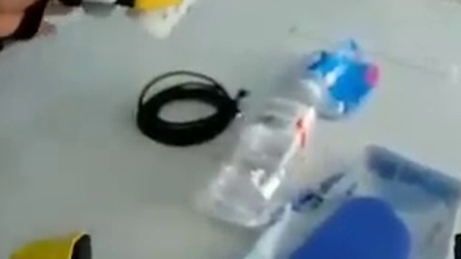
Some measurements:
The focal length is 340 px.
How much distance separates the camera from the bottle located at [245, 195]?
24.7 cm

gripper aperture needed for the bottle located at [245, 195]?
5.5 cm

